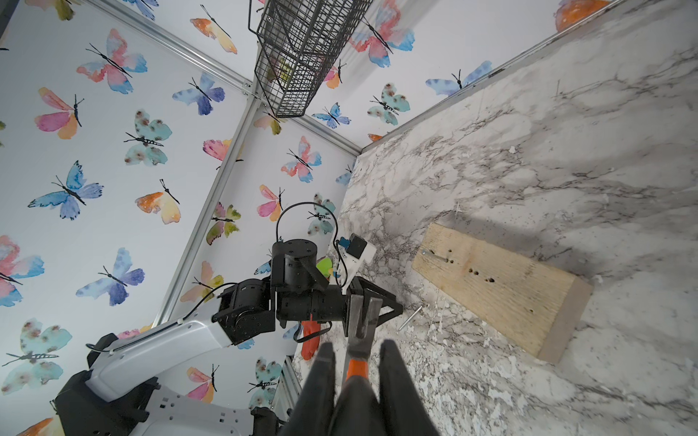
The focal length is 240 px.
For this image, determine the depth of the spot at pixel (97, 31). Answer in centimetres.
It's about 64.1 cm away.

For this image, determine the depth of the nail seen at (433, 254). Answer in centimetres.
It's about 35.5 cm away.

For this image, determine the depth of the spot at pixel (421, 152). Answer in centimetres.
It's about 55.8 cm away.

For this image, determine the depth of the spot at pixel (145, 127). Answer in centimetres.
It's about 68.8 cm away.

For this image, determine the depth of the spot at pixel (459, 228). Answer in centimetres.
It's about 39.5 cm away.

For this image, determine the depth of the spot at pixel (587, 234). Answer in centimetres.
It's about 25.1 cm away.

